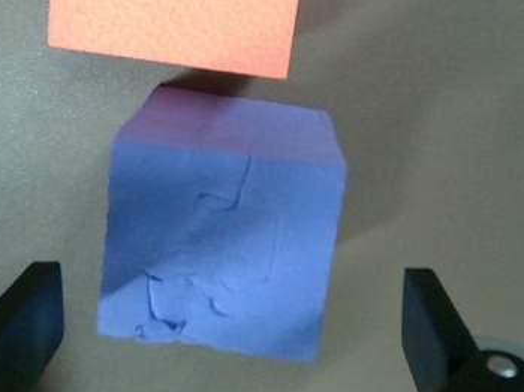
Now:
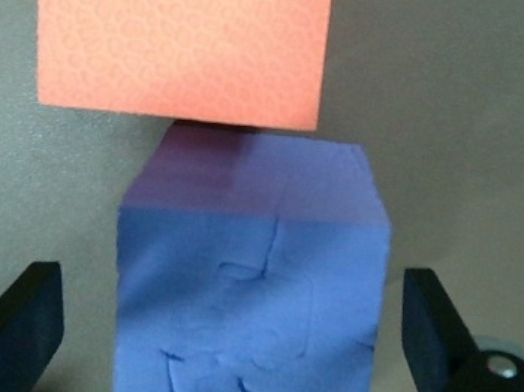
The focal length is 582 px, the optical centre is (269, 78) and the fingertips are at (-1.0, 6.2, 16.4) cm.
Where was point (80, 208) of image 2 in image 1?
[69, 160]
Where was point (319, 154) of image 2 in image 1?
[289, 115]
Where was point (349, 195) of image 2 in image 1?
[313, 144]
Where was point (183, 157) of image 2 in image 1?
[168, 109]
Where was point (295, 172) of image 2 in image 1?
[267, 126]
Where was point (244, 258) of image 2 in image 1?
[220, 190]
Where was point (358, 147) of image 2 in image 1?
[324, 112]
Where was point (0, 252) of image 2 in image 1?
out of view
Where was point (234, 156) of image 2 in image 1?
[213, 112]
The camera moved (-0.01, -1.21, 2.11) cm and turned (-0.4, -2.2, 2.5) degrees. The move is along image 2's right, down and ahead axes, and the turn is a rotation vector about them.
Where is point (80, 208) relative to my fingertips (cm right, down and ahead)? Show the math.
Same point in image 1: (69, 160)
Lens distortion: small
With the camera's turn undone = (69, 160) rotated by (0.4, 2.2, -2.5) degrees = (97, 163)
Parallax in y = 163 - 208 = -45 px
Pixels from centre = 163 - 78 = 85 px
Depth = (focal length * move down - pixels from centre * move ahead) / parallax = (582 * (-1.21) - 85 * 2.11) / (-45) = (-704.22 - 179.35) / (-45) = -883.57 / (-45) = 19.6 cm
Right of the camera = (x - centre x) * depth / focal length = (80 - 269) * 19.6 / 582 = -6.4 cm
Down from the camera = (y - centre y) * depth / focal length = (208 - 78) * 19.6 / 582 = 4.4 cm
From the fingertips = (right, down, depth) - fingertips = (-6.4, 4.4, 19.6) - (-1.0, 6.2, 16.4) = (-5.4, -1.8, 3.2) cm
If I closed now, would that point be between the fingertips? no
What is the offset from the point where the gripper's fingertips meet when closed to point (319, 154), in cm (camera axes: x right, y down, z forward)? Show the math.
Same point in image 1: (289, 115)
Lens distortion: small
With the camera's turn undone = (289, 115) rotated by (0.4, 2.2, -2.5) degrees = (313, 110)
Parallax in y = 110 - 154 = -44 px
Pixels from centre = 110 - 78 = 32 px
Depth = (focal length * move down - pixels from centre * move ahead) / parallax = (582 * (-1.21) - 32 * 2.11) / (-44) = (-704.22 - 67.52) / (-44) = -771.74 / (-44) = 17.5 cm
Right of the camera = (x - centre x) * depth / focal length = (319 - 269) * 17.5 / 582 = 1.5 cm
Down from the camera = (y - centre y) * depth / focal length = (154 - 78) * 17.5 / 582 = 2.3 cm
From the fingertips = (right, down, depth) - fingertips = (1.5, 2.3, 17.5) - (-1.0, 6.2, 16.4) = (2.5, -3.9, 1.1) cm
If I closed now, would that point be between the fingertips? no
